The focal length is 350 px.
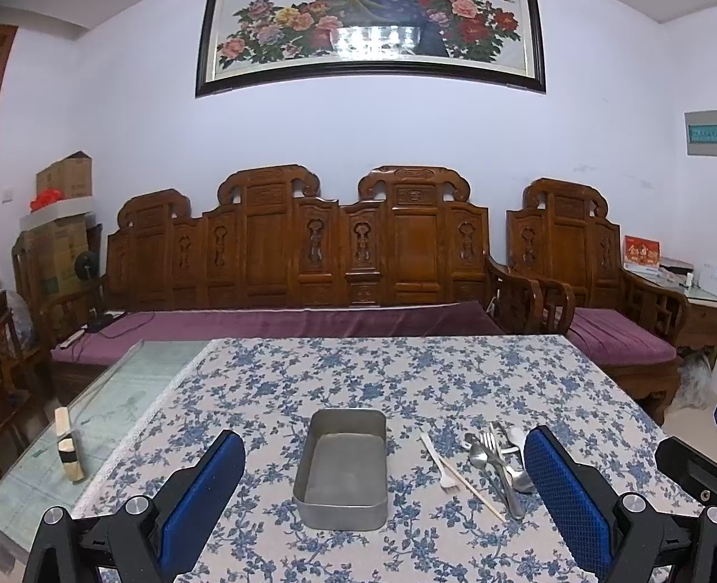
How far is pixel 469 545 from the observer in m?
0.324

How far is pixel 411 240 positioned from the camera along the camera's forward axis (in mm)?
1569

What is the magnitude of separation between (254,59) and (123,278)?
1378 mm

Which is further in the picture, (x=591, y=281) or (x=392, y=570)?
(x=591, y=281)

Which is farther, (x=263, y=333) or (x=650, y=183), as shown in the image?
(x=650, y=183)

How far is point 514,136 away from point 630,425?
145.1 centimetres

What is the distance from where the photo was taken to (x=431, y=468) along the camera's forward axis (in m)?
0.472

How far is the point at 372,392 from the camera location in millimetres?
688

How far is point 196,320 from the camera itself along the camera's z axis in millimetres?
1463

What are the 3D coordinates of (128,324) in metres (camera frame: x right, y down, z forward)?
(-1.162, 0.126, 1.451)

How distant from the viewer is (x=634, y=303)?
1.334 m

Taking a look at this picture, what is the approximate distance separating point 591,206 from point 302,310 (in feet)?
5.145

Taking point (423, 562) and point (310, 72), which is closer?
point (423, 562)

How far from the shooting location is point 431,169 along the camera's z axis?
60.40 inches

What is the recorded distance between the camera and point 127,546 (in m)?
0.048

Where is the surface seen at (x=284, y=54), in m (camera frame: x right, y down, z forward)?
(-0.392, -1.215, 1.428)

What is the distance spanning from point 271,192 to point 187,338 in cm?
77.7
